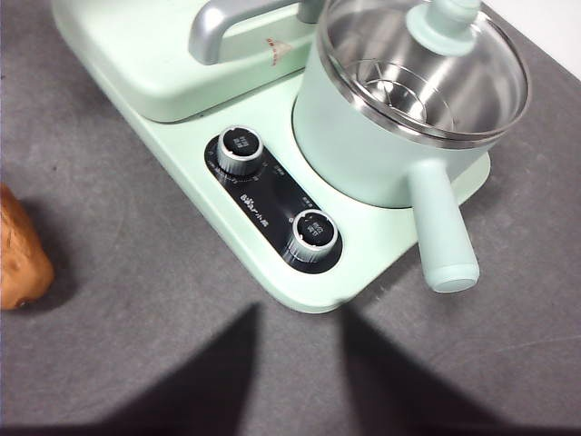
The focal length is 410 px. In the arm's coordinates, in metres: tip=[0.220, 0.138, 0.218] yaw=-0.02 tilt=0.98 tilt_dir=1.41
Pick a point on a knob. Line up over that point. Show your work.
Knob: at (241, 147)
Spot straight below the gripper: (237, 417)
Offset right in the picture ~ -0.021 m
Offset up in the picture ~ 0.167 m
Picture right, in the arm's axes = (cos(yaw), sin(yaw)) = (cos(-0.02), sin(-0.02)) = (1.000, -0.020)
Picture up, in the arm's axes = (-sin(yaw), cos(yaw)) = (0.020, 1.000)
Move = offset right * picture right + offset up * picture up = -0.021 * (1.000, -0.020) + 0.167 * (0.020, 1.000) = (-0.018, 0.167) m
Target = tip + move = (0.220, 0.138) + (-0.018, 0.167) = (0.202, 0.305) m
Length of the move = sqrt((-0.018)**2 + 0.167**2) = 0.168 m
Already lined up (within 0.02 m)? 0.168 >= 0.02, so no
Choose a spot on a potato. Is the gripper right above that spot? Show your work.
Potato: at (27, 279)
Spot straight below the gripper: (237, 417)
Offset right in the picture ~ -0.143 m
Offset up in the picture ~ 0.068 m
Picture right, in the arm's axes = (cos(yaw), sin(yaw)) = (cos(-0.02), sin(-0.02)) = (1.000, -0.020)
Picture up, in the arm's axes = (-sin(yaw), cos(yaw)) = (0.020, 1.000)
Move = offset right * picture right + offset up * picture up = -0.143 * (1.000, -0.020) + 0.068 * (0.020, 1.000) = (-0.142, 0.071) m
Target = tip + move = (0.220, 0.138) + (-0.142, 0.071) = (0.078, 0.209) m
Length of the move = sqrt((-0.142)**2 + 0.071**2) = 0.159 m
Lined up (within 0.02 m)? 0.159 >= 0.02, so no
